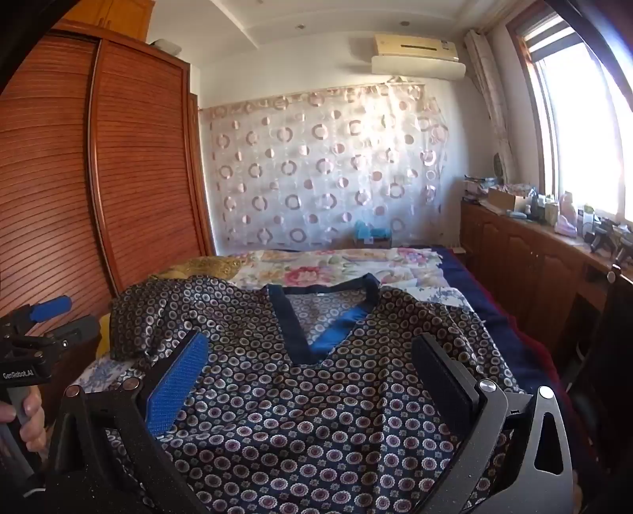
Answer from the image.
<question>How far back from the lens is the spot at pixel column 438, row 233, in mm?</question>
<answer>2013</answer>
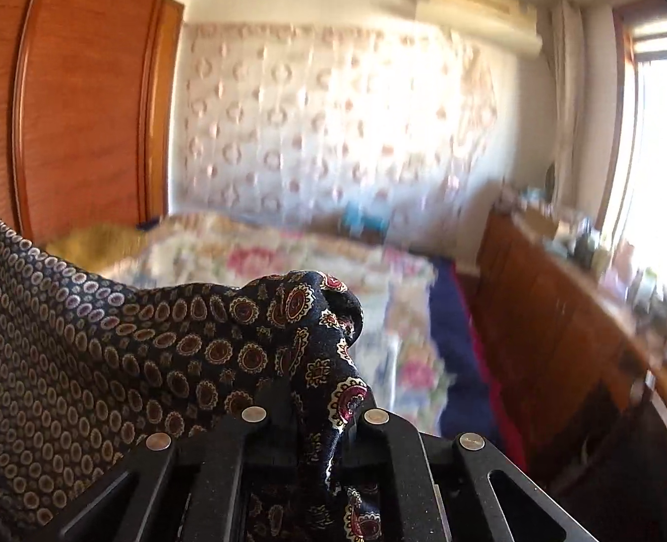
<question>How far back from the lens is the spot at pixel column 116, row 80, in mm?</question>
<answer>850</answer>
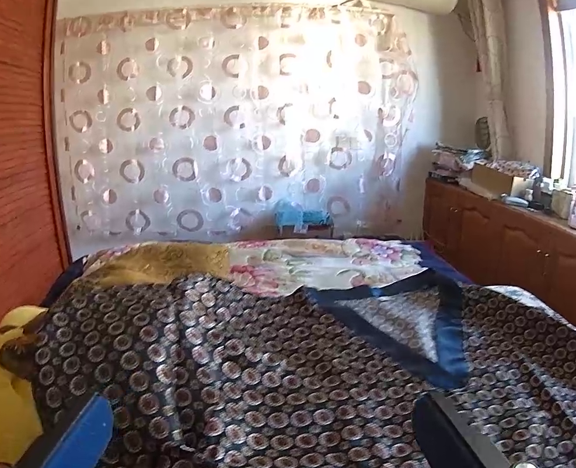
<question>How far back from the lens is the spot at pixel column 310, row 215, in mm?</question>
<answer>2158</answer>
